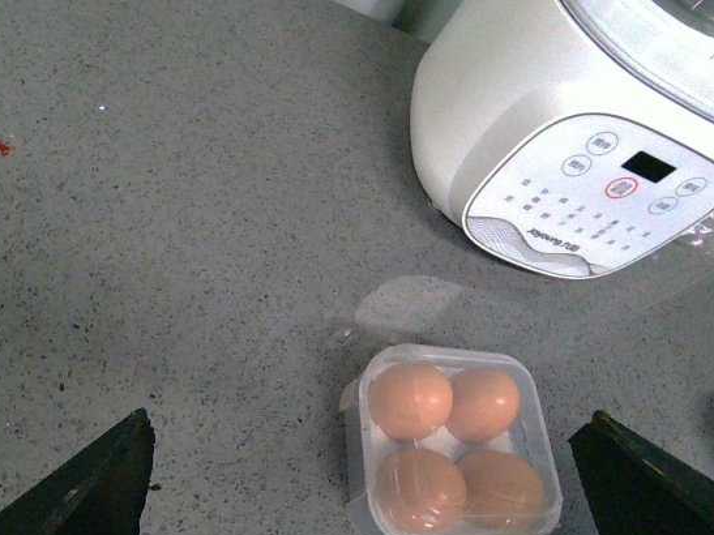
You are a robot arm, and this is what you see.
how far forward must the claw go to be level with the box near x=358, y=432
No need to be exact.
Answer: Looks like 13 centimetres.
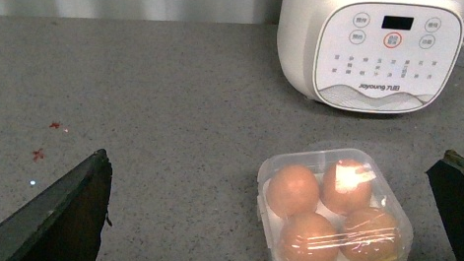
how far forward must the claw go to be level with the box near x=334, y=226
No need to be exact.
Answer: Looks like 12 centimetres.
